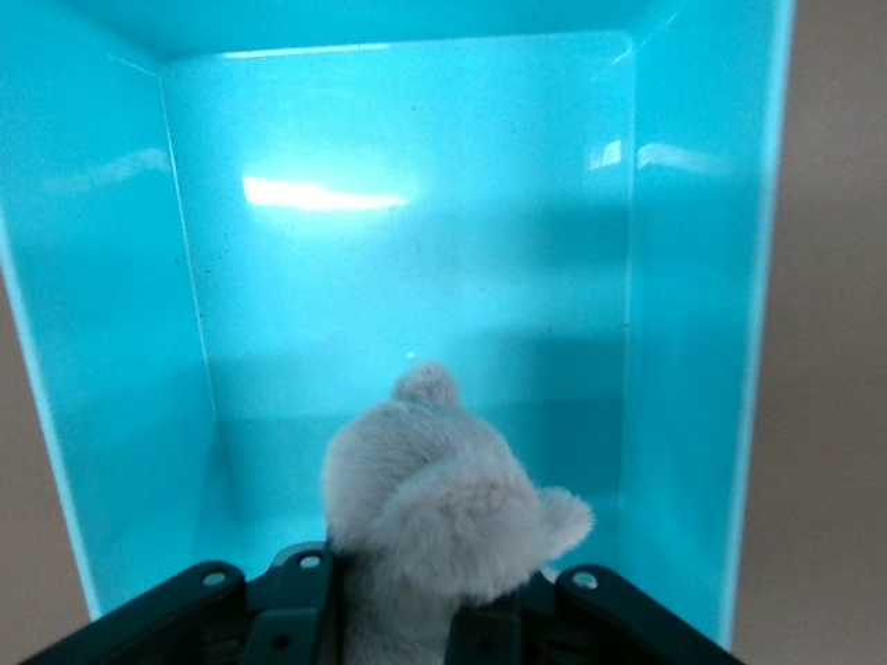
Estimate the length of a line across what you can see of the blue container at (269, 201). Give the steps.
Physical size ~ 24.2 cm
Edge pixels: (17, 322), (760, 322)
Apparent size = 760 - 17 = 743 px
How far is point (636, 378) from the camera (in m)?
0.275
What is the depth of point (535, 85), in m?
0.247
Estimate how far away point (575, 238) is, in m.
0.265
